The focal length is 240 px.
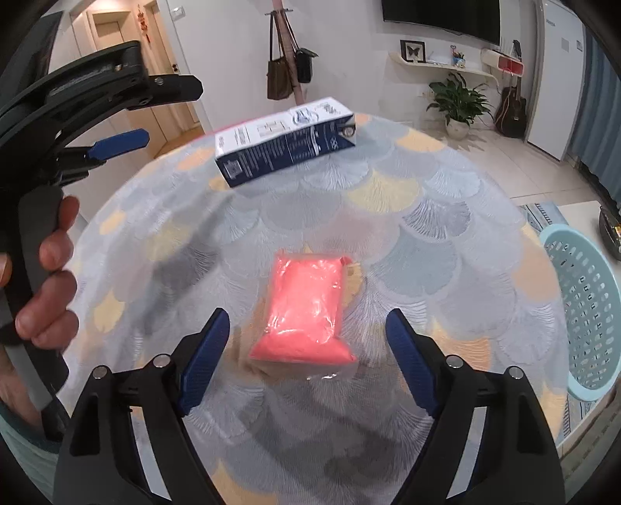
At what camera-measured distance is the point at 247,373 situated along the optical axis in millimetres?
117

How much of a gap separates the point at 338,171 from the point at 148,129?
3066mm

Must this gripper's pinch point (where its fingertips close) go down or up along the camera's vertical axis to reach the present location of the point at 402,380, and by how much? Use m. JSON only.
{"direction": "down", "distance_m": 0.028}

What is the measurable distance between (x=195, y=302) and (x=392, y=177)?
0.580 ft

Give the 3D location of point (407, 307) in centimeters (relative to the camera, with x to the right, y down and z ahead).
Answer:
(5.4, 3.0, 12.3)

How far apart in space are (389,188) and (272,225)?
0.094 m

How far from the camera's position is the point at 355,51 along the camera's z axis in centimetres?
111.9

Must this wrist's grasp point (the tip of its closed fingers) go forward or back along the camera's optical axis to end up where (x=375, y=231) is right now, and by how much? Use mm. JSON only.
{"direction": "forward", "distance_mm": 26}

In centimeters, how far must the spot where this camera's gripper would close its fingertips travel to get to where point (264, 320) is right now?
2.9

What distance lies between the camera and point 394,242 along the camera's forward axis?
0.147 meters

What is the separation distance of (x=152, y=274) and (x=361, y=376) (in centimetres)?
17.6

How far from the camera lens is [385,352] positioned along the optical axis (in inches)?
4.41

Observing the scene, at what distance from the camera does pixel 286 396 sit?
0.107 m

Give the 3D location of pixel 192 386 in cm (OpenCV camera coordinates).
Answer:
(-4.2, 4.7, 6.7)

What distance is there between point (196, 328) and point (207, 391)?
42 millimetres

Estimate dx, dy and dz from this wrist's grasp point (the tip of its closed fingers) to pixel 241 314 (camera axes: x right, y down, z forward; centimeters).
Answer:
(-4.3, 0.1, 0.9)

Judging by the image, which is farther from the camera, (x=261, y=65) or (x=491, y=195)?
(x=261, y=65)

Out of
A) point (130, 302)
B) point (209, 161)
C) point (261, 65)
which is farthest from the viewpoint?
point (261, 65)

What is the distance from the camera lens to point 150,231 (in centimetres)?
20.3

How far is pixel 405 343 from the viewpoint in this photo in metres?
0.090

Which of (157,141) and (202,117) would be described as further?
(157,141)

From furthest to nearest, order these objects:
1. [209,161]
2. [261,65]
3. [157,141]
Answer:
[157,141]
[261,65]
[209,161]

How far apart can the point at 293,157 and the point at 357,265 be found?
0.120m

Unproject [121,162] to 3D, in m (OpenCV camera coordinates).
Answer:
(-1.507, -0.718, 1.360)

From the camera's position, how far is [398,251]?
143 millimetres

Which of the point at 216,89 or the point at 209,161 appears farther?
the point at 216,89

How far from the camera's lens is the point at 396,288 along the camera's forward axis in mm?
130
